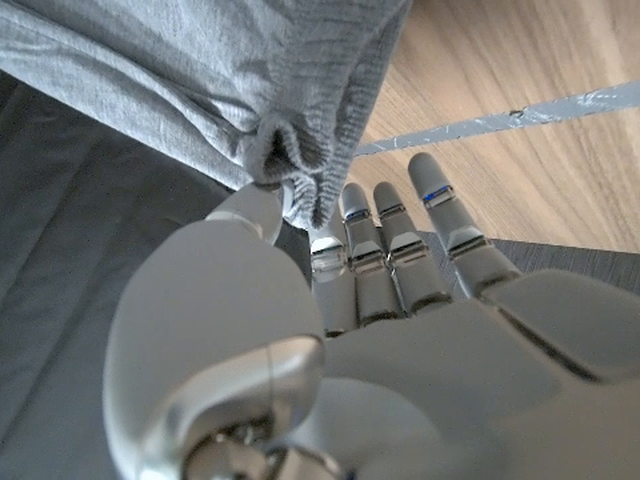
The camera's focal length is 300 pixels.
depth reading for the point at (602, 71) (mm): 172
distance from camera to the point at (99, 460) (mm): 450
nearer the camera, the point at (607, 22) or the point at (526, 234): point at (607, 22)
camera depth of the point at (31, 235) (mm): 391
farther from lens, the point at (26, 314) or the point at (563, 192): point at (26, 314)
